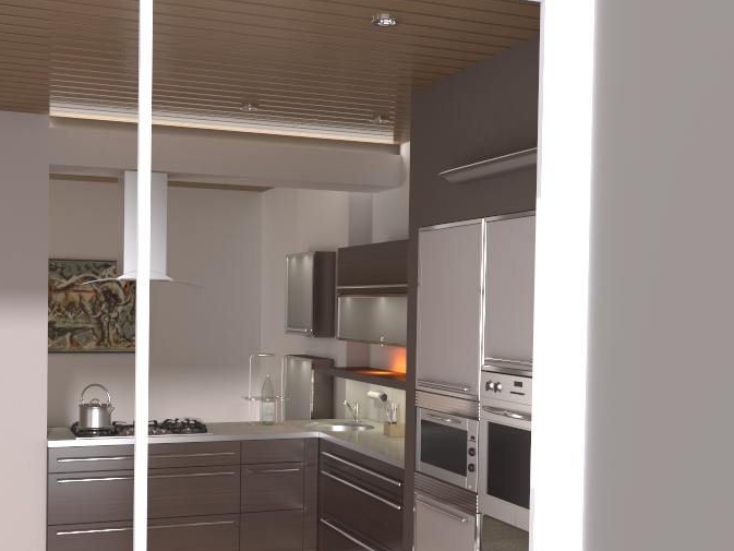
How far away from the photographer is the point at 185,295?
8566 mm

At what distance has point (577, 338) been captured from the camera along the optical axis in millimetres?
2543

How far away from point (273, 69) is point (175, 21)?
2.51ft

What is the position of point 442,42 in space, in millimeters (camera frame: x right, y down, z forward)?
(289, -901, 3816)

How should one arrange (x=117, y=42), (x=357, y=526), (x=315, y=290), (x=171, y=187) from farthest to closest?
(x=171, y=187)
(x=315, y=290)
(x=357, y=526)
(x=117, y=42)

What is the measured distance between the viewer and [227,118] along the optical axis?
5388mm

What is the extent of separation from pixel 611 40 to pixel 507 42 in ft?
4.10

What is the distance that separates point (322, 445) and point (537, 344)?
11.2 feet

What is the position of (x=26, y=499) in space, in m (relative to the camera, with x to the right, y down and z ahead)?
(-1.88, 1.23, 5.22)

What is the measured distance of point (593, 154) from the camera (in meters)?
2.57

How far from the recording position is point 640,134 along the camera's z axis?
2.63 metres

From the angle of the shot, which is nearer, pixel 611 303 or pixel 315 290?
pixel 611 303

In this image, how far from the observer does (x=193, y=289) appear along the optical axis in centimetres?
859

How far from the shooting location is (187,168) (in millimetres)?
5628

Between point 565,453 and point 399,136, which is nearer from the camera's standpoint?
point 565,453

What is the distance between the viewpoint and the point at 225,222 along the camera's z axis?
344 inches

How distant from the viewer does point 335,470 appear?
5.57m

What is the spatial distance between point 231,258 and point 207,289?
0.37m

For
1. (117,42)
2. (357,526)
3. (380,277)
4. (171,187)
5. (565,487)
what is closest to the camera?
(565,487)

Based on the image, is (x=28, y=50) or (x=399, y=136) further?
(x=399, y=136)

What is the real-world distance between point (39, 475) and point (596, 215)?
12.5ft

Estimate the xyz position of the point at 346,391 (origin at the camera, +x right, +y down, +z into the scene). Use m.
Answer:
(-0.14, 0.79, 6.53)

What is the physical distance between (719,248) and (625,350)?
0.42 m
